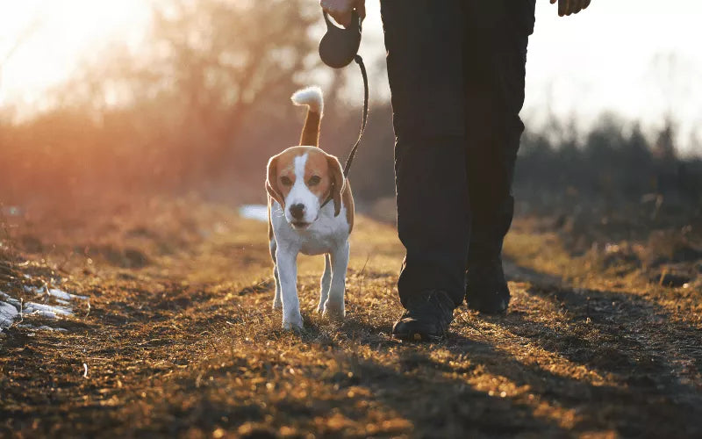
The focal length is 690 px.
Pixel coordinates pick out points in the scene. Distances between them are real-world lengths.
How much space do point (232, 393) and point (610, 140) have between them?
2273cm

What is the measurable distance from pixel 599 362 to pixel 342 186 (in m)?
1.69

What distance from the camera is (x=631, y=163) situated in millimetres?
20562

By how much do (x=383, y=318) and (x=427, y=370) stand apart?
3.89 ft

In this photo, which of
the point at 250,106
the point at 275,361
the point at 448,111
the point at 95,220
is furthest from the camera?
the point at 250,106

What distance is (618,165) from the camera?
20844 mm

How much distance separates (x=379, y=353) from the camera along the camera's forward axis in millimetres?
2580

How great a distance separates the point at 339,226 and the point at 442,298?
36.8 inches

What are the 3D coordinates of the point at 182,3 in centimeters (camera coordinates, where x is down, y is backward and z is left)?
(-920, -2936, 721)

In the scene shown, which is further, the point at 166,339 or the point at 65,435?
the point at 166,339

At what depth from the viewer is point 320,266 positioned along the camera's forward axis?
761cm

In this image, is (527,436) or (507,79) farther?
(507,79)

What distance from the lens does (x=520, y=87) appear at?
3.58 m

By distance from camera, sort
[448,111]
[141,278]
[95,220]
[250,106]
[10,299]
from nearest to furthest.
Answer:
[448,111] < [10,299] < [141,278] < [95,220] < [250,106]

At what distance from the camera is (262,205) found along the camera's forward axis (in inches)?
1019

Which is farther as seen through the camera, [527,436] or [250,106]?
[250,106]

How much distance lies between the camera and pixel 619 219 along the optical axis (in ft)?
34.0

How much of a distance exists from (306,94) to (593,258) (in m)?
4.59

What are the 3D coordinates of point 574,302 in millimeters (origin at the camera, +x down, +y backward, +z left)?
(538, -4461, -1449)

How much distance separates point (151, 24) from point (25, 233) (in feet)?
76.7

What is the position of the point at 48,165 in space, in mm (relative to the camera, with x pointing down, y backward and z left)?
(-998, -12711, 5590)

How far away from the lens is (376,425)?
1.75 m

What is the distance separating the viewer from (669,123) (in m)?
17.5
